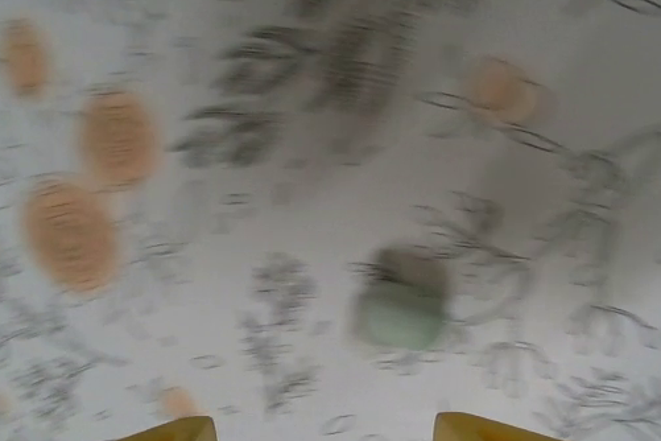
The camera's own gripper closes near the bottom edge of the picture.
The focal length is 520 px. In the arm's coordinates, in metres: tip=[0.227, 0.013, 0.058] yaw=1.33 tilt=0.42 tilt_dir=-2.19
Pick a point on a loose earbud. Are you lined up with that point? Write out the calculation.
Loose earbud: at (401, 308)
Where the gripper would land: (387, 334)
Offset right in the picture: about 0.003 m
Offset up in the picture: about 0.008 m
Picture right, in the arm's axes = (cos(yaw), sin(yaw)) = (cos(1.33), sin(1.33)) = (0.238, 0.971)
Picture up, in the arm's axes = (-sin(yaw), cos(yaw)) = (-0.971, 0.238)
Move = offset right * picture right + offset up * picture up = 0.003 * (0.238, 0.971) + 0.008 * (-0.971, 0.238) = (-0.007, 0.005) m
Goal = tip + move = (0.227, 0.013) + (-0.007, 0.005) = (0.220, 0.018) m
Distance to move = sqrt((-0.007)^2 + 0.005^2) = 0.009 m
Lined up (within 0.02 m)? 0.009 < 0.02, so yes
